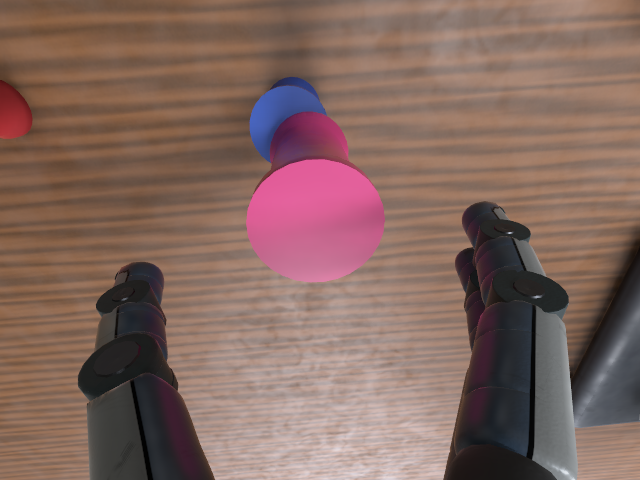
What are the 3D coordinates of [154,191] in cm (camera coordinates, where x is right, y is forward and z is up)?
(-21.1, 39.4, 6.2)

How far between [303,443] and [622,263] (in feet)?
2.363

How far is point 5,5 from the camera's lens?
29.4 cm

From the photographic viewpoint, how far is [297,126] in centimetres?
21.6

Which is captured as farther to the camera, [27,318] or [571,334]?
[571,334]

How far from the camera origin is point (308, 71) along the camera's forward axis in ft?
1.101

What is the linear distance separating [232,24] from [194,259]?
29.7 centimetres

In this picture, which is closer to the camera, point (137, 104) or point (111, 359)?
point (111, 359)

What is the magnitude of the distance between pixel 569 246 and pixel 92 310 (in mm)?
749

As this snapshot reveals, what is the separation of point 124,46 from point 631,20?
0.532 m

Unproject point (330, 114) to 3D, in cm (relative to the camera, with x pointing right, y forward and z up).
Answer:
(1.2, 35.9, 14.6)

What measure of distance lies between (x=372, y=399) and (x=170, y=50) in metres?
0.678

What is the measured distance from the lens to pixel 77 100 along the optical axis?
1.107ft

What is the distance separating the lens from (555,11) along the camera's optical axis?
1.050 feet

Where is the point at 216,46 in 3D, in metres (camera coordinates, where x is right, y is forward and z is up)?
(-0.107, 0.319, 0.200)

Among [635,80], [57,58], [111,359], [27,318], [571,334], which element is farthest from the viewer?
[571,334]

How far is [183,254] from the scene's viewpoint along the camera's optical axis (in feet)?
1.455

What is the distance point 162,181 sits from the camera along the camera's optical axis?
388 mm

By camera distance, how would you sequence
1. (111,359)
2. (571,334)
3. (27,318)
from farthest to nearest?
(571,334)
(27,318)
(111,359)

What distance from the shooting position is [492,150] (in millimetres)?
391

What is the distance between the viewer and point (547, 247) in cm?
47.3

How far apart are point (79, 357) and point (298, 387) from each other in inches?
15.51

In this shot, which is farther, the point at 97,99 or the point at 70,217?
the point at 70,217
